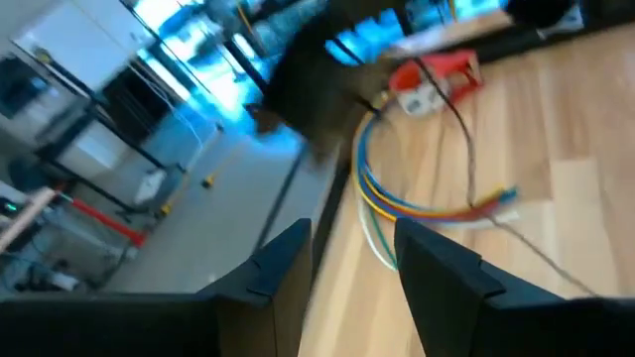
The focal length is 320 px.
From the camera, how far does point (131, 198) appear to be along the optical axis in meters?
3.027

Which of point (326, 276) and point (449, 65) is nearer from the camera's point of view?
point (326, 276)

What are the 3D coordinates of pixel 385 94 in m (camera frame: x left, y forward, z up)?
(-0.121, 0.595, 0.162)

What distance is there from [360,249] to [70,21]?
415.1 cm

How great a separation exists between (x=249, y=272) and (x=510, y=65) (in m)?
0.552

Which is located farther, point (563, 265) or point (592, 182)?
point (592, 182)

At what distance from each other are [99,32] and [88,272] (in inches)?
97.36

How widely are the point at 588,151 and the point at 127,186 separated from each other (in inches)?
146.90

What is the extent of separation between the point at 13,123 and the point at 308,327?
118.24 inches

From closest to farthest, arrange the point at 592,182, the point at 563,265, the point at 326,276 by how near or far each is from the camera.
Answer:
the point at 563,265 → the point at 592,182 → the point at 326,276

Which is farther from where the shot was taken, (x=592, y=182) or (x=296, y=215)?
(x=296, y=215)

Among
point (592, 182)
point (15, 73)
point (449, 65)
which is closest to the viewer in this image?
point (592, 182)

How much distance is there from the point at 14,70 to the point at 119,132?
0.833 metres

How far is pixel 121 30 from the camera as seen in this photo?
3.494 m

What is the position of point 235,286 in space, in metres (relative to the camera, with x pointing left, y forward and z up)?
(0.016, 0.062, -0.020)

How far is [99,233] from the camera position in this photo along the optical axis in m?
2.758

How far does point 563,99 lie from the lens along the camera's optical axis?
39.8 centimetres

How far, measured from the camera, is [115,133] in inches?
115.36

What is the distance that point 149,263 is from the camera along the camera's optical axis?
2.372 m

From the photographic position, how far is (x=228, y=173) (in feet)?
8.554

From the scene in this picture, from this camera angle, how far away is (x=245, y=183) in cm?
236.4

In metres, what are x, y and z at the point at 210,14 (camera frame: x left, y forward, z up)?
(0.839, 2.434, 1.281)

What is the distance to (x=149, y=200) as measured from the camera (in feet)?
9.166
